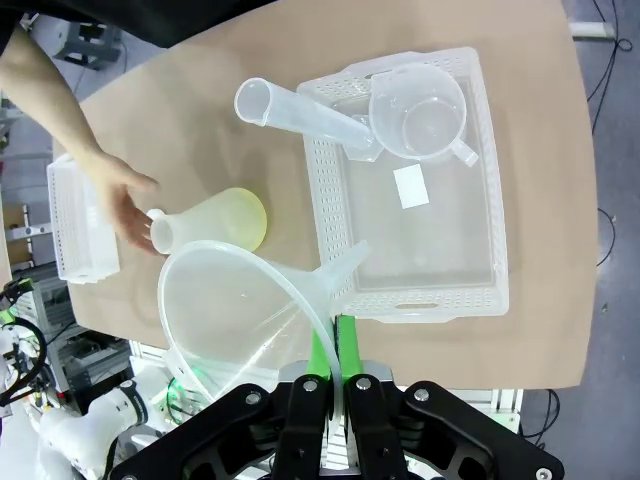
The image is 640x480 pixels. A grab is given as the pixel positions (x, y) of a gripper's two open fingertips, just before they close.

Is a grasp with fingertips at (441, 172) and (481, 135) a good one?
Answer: Yes

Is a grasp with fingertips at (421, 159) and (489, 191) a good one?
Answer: No

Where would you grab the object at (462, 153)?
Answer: [[450, 165], [473, 139]]

